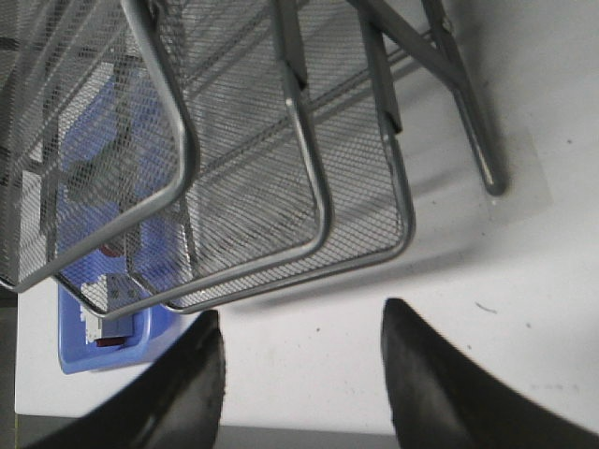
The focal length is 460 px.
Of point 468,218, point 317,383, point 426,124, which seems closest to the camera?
point 468,218

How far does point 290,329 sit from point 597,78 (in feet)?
0.774

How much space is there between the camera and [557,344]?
210 mm

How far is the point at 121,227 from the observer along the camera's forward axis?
0.578ft

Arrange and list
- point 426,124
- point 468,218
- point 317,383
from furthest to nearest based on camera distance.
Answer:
1. point 317,383
2. point 426,124
3. point 468,218

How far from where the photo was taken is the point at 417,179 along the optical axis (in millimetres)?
270

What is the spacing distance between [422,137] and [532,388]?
142 millimetres

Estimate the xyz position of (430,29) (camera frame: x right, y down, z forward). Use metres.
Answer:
(0.070, -0.096, 0.243)

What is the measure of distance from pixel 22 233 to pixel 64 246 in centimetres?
7.6

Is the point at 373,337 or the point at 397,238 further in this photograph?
the point at 373,337

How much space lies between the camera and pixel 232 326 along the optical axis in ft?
1.269

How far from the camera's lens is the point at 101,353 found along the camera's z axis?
520 millimetres

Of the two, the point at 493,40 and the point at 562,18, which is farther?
the point at 493,40

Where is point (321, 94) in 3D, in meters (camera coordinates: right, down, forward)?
(0.017, -0.083, 0.319)

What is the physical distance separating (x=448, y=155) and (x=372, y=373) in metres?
0.136

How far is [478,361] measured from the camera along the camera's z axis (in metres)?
0.234

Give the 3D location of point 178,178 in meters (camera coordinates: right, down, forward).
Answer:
(-0.037, -0.011, 0.144)

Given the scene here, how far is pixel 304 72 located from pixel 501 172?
12.5cm

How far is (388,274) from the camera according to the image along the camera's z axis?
278mm

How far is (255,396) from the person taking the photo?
13.93 inches

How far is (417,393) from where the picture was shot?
0.277 feet

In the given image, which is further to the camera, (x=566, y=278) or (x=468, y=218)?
(x=468, y=218)

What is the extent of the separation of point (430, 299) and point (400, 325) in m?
0.170
